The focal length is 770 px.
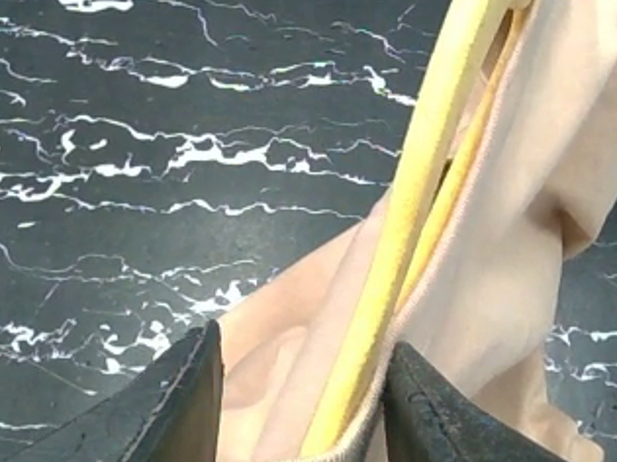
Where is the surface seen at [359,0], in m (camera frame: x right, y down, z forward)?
(0.036, -0.162, 0.548)

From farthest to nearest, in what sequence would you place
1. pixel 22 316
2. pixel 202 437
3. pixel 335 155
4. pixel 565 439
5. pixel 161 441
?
pixel 335 155, pixel 22 316, pixel 565 439, pixel 202 437, pixel 161 441

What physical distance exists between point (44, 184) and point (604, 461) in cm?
38.0

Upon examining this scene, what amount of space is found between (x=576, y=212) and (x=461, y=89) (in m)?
0.107

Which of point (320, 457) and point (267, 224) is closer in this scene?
point (320, 457)

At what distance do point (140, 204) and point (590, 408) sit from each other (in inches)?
11.83

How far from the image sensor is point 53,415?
43.8 cm

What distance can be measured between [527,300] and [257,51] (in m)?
0.361

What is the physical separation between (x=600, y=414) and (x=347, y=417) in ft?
1.228

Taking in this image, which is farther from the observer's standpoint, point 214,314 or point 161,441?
point 214,314

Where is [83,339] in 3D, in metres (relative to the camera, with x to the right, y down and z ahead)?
(-0.134, 0.065, 0.455)

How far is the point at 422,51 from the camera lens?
0.533 meters

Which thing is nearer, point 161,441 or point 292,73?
point 161,441

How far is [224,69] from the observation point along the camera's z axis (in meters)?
0.525

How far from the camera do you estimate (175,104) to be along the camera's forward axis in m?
0.514

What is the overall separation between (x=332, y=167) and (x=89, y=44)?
190mm

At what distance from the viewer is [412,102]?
1.701 ft

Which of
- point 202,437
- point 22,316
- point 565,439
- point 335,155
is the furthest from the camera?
point 335,155

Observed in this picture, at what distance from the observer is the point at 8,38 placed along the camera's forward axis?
0.532 meters

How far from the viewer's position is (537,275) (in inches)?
8.49

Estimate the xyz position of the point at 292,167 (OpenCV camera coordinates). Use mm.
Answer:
(-10, -41, 499)

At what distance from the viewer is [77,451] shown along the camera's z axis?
89 millimetres

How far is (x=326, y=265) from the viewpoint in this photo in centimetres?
45.3
